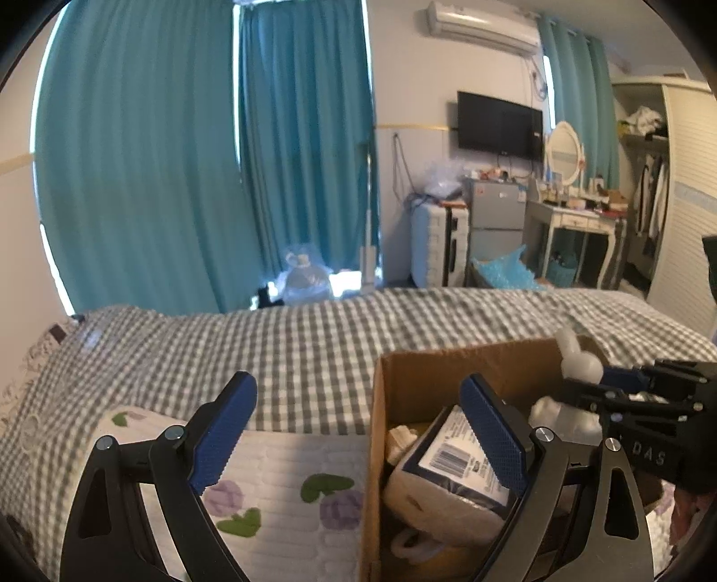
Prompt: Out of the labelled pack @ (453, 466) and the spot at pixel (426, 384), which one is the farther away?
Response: The spot at pixel (426, 384)

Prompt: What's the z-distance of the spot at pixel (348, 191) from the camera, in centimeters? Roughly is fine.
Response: 184 cm

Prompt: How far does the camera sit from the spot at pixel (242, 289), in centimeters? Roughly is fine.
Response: 164 cm

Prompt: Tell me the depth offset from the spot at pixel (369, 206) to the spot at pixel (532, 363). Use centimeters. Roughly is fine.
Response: -164 cm

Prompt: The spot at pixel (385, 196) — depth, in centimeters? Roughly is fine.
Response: 181 cm

